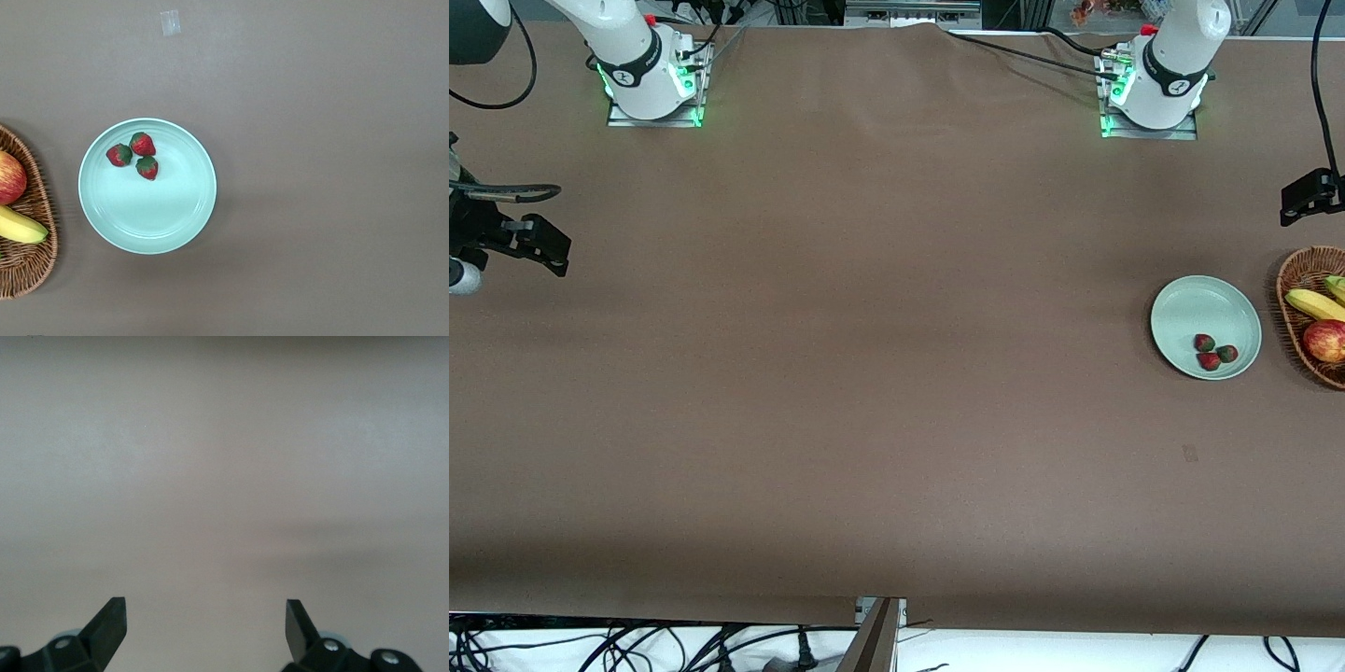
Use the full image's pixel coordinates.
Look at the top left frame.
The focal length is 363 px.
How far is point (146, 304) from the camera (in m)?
0.59
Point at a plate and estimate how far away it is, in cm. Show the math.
Location: (155, 214)
Edges: (78, 186), (217, 186)
Apparent span = 217 - 78 = 139 px
Physical span: about 19.7 cm
Distance = focal length * physical span / apparent span = 363 * 19.7 / 139 = 51.4 cm
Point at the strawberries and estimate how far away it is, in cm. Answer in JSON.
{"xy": [143, 144], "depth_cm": 49.8}
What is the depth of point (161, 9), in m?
0.48
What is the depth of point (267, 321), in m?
0.59
